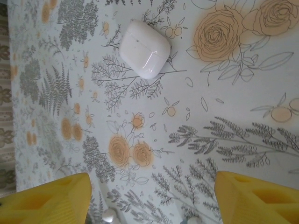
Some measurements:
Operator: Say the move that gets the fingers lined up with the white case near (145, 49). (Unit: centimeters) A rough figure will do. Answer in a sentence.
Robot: The horizontal and vertical correction to target the white case near (145, 49) is 1 centimetre to the left and 5 centimetres up.
